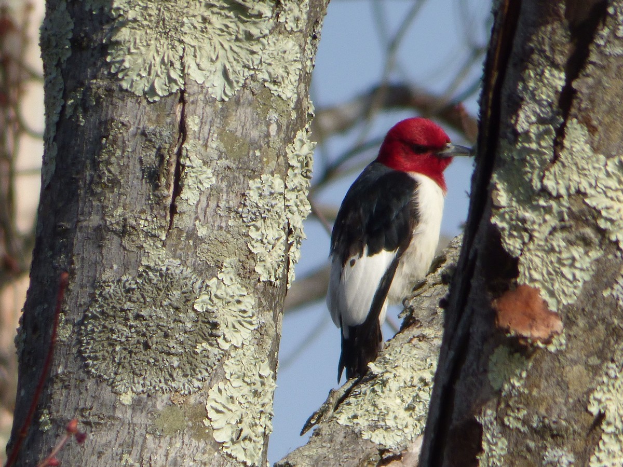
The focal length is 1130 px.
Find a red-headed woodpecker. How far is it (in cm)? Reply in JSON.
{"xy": [386, 235], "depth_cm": 76.0}
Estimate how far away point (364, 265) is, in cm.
74.6
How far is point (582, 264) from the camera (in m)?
0.36
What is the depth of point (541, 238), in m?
0.36
